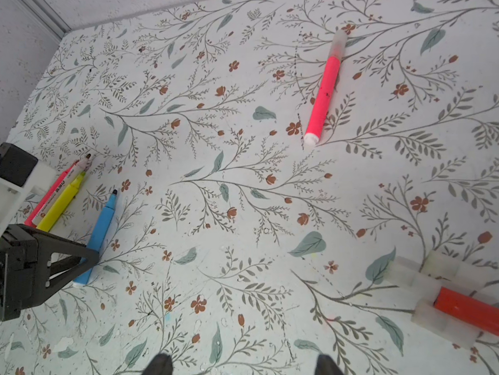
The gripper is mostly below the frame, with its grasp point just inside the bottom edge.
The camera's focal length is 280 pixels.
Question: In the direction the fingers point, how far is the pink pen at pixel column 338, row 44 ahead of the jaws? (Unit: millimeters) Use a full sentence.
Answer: Measured along the approach axis, the fingertips are short of the pink pen at pixel column 338, row 44 by 292 mm.

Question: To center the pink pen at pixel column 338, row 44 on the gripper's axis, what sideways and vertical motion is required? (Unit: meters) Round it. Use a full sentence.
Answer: To line the gripper up with the pink pen at pixel column 338, row 44 in its own frame, it should move 0.11 m right and 0.10 m up.

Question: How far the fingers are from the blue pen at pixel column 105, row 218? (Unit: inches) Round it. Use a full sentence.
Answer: From the end effector fingertips to the blue pen at pixel column 105, row 218 it is 13 in.

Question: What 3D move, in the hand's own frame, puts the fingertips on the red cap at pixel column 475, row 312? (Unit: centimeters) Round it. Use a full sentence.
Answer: The hand-frame displacement from the fingertips to the red cap at pixel column 475, row 312 is 16 cm right, 5 cm down and 7 cm forward.

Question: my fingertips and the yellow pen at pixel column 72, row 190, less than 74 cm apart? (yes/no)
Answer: Yes.

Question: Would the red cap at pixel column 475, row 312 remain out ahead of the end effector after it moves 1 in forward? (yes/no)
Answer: Yes.

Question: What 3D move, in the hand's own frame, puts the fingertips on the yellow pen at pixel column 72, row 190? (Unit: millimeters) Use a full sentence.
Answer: Measured from the fingertips in gripper coordinates, the yellow pen at pixel column 72, row 190 lies 248 mm left, 74 mm down and 322 mm forward.

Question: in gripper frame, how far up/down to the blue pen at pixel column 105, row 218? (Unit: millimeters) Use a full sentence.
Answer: For the arm to point straight at the blue pen at pixel column 105, row 218, its up/down shift in the tool frame is 85 mm down.

